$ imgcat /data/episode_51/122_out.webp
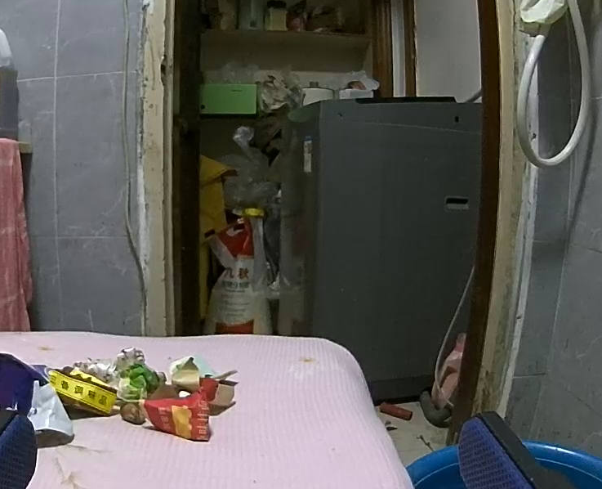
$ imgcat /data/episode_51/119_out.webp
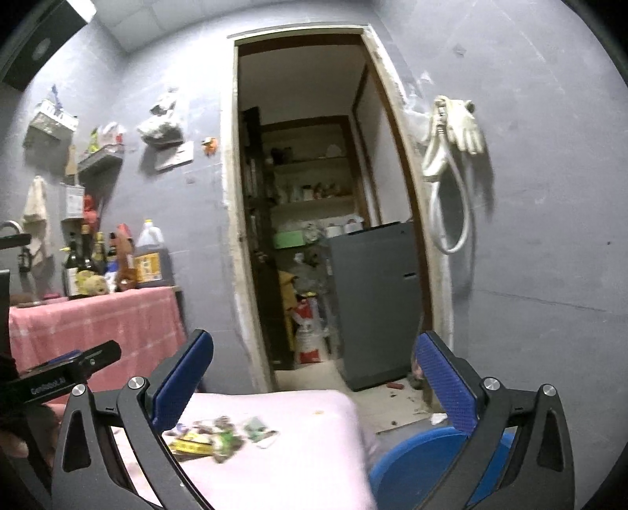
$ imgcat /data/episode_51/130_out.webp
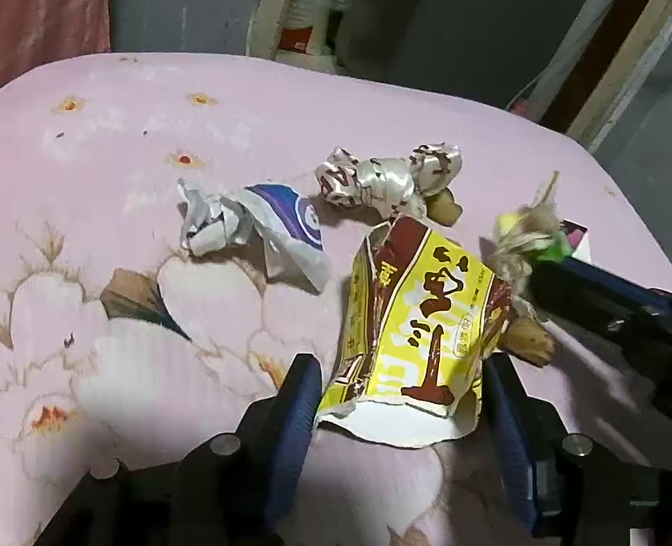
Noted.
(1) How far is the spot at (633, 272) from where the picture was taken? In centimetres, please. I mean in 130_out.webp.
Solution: 19.5
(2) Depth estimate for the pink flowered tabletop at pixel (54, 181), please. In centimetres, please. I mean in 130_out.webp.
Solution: 13.3
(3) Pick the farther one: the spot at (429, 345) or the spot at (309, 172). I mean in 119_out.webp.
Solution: spot at (309, 172)
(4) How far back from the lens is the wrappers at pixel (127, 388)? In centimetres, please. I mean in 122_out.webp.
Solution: 35.3
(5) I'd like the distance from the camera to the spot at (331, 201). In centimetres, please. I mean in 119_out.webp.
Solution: 207.1
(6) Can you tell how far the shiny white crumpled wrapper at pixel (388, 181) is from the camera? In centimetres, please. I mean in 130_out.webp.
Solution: 16.5
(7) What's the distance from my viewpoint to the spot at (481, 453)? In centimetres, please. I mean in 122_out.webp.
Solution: 9.6
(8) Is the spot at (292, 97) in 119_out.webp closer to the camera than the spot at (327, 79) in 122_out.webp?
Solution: yes
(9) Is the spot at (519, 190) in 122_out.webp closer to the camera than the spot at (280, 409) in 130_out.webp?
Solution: no
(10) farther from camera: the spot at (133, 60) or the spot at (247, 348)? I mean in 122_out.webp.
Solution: spot at (133, 60)
